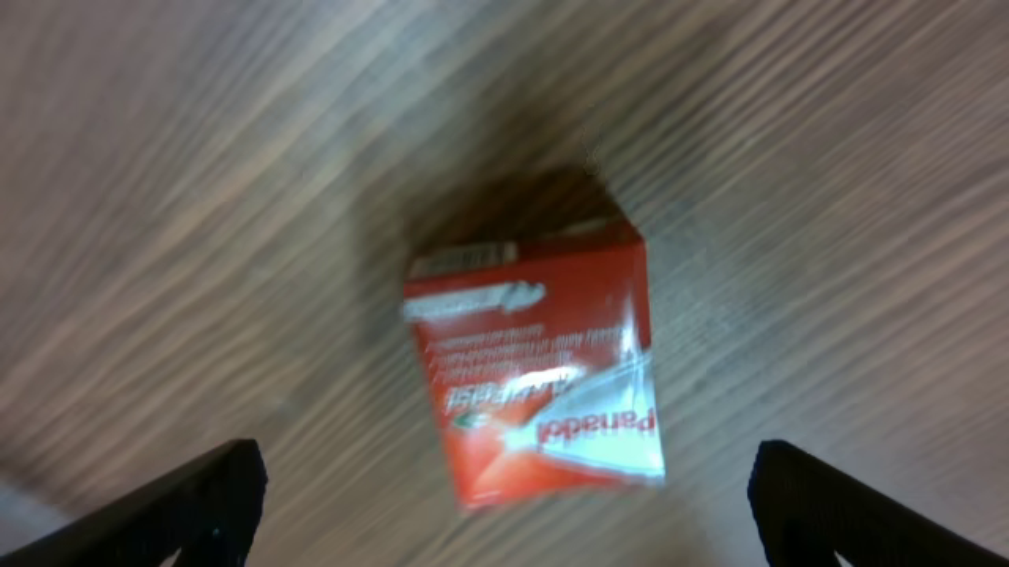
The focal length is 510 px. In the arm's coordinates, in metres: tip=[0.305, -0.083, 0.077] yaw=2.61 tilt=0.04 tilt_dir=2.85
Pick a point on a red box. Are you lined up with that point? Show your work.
Red box: at (527, 309)
Where the gripper would land: (494, 325)
Error right in the image ≈ 0.009 m
Error up in the image ≈ 0.006 m
Image right, in the arm's axes = (cos(yaw), sin(yaw)) = (cos(2.61), sin(2.61)) = (-0.862, 0.507)
Image up, in the arm's axes = (-sin(yaw), cos(yaw)) = (-0.507, -0.862)
Move = error right · image right + error up · image up = 0.009 · (-0.862, 0.507) + 0.006 · (-0.507, -0.862) = (-0.011, -0.001) m
Goal = tip + move = (0.305, -0.083) + (-0.011, -0.001) = (0.294, -0.084) m
Distance to move = √((-0.011)² + (-0.001)²) = 0.011 m
Lined up (within 0.02 m)? 0.011 < 0.02, so yes
